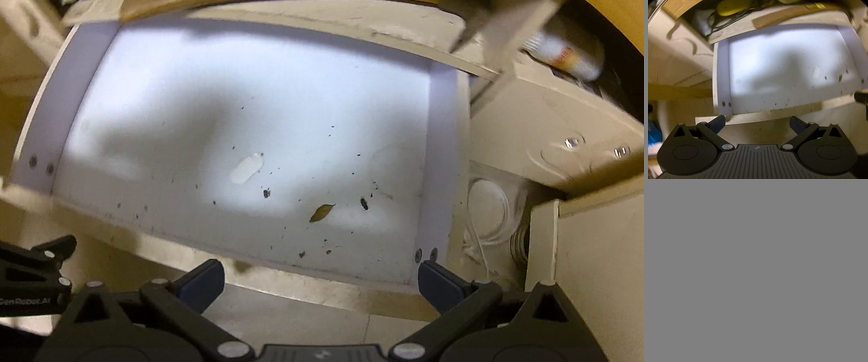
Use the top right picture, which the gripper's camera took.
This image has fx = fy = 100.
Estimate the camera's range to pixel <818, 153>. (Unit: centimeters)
4.7 centimeters.
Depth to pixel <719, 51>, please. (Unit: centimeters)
23.8 centimeters.
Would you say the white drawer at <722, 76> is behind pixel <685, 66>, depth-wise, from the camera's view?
Nope.
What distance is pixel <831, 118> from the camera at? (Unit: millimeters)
278 millimeters.
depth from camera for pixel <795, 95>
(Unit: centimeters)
23.6 centimeters.
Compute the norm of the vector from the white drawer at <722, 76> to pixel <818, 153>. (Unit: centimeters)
24.3 centimeters.
